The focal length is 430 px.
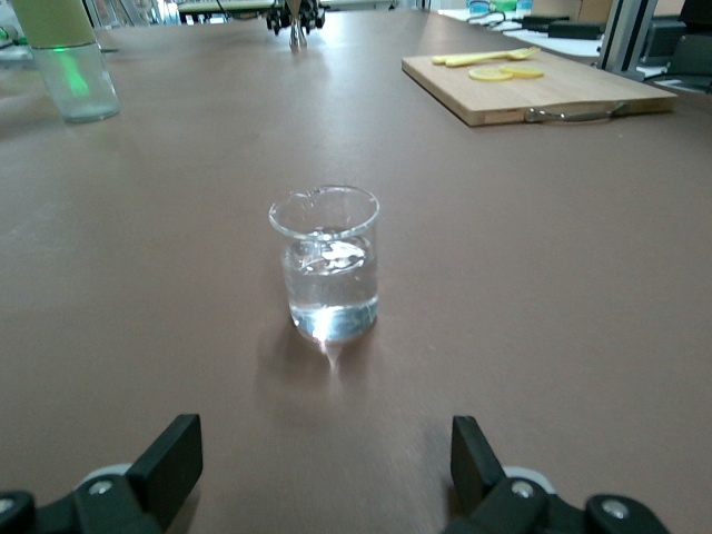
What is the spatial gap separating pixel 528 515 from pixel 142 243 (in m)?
0.273

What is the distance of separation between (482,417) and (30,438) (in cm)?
17.6

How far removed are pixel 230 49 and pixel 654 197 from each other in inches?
37.87

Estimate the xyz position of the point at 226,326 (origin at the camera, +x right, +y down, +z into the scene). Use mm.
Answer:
(-67, 29, 216)

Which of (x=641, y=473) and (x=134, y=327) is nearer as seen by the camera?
(x=641, y=473)

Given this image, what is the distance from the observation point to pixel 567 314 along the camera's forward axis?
21.3 centimetres

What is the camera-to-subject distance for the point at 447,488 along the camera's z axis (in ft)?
0.475

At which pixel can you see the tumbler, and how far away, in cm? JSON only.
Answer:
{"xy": [326, 261], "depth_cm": 18.3}

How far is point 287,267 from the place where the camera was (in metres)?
0.194

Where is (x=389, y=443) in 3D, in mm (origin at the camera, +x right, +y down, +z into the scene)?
(11, 65, 160)

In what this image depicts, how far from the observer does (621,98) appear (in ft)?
1.536

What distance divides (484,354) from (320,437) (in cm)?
8.1

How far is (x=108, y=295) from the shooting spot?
0.790ft

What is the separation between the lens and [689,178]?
334mm

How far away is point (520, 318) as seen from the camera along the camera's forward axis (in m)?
0.212

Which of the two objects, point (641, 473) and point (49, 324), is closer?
point (641, 473)

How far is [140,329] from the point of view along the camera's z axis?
21.6cm

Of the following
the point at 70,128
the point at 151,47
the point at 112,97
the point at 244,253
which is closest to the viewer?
the point at 244,253
